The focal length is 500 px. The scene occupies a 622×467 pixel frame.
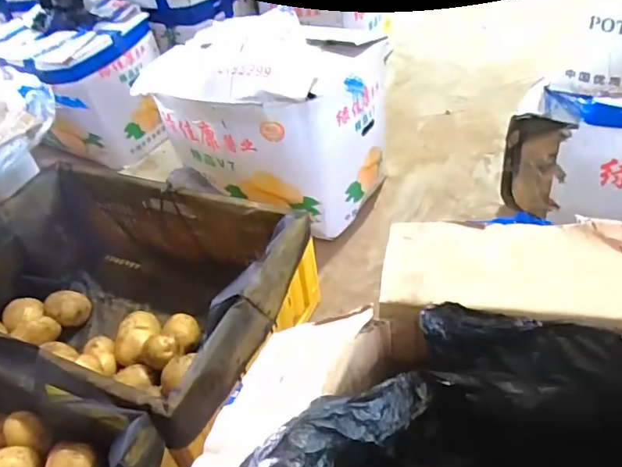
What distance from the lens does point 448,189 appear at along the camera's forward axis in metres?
1.169

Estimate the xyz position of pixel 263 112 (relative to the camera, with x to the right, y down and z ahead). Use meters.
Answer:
(-0.084, -0.216, 0.884)

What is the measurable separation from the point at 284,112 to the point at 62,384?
1.800 feet

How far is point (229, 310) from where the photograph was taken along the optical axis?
0.675 metres

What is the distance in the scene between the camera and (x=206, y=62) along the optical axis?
947mm

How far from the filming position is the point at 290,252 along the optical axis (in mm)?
770

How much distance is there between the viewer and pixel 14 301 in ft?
3.126

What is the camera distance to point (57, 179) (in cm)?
102.1

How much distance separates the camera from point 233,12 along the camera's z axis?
1461 mm

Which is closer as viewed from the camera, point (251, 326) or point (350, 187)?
point (251, 326)

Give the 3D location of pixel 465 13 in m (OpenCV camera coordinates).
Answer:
(0.538, -0.767, 1.743)

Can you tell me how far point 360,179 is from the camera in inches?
41.21

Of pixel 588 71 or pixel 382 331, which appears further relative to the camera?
pixel 588 71

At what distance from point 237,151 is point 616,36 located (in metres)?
0.656

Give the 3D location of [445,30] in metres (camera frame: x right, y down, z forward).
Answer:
(0.473, -0.719, 1.765)

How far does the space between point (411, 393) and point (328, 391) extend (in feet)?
0.307

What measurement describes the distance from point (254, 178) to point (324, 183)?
144 millimetres

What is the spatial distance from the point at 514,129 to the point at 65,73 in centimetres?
102.9

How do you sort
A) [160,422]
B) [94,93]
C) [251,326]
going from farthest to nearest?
[94,93] → [251,326] → [160,422]

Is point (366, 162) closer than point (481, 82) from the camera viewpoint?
Yes

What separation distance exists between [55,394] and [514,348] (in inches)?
21.03

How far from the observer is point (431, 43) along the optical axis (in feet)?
5.768

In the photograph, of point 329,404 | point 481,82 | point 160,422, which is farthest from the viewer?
point 481,82
